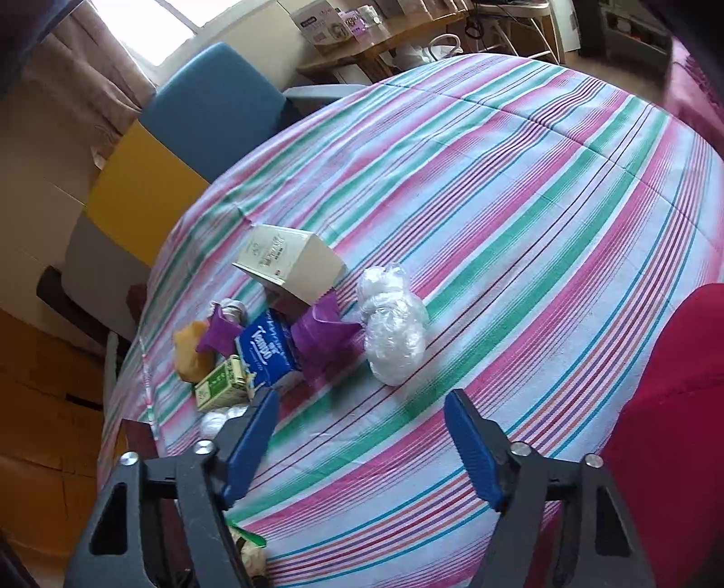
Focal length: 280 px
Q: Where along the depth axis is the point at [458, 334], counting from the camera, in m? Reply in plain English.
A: The point at [458, 334] has a depth from the camera of 0.176 metres.
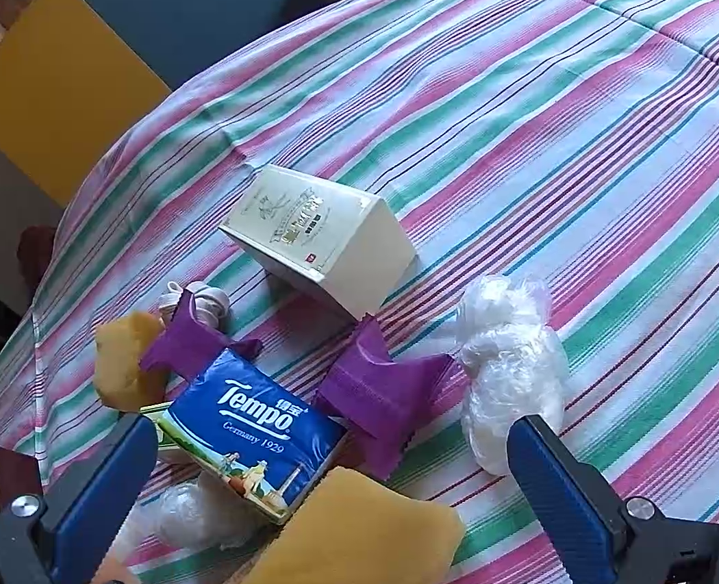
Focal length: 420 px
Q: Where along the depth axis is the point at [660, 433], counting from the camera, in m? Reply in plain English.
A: The point at [660, 433] has a depth from the camera of 0.131 metres.
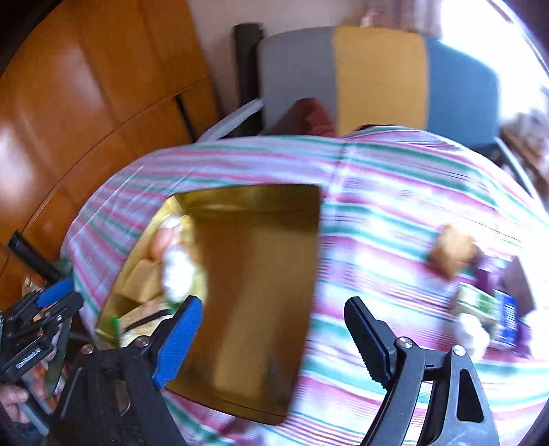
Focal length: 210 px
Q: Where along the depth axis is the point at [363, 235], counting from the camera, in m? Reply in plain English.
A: The point at [363, 235] has a depth from the camera of 0.267 metres.
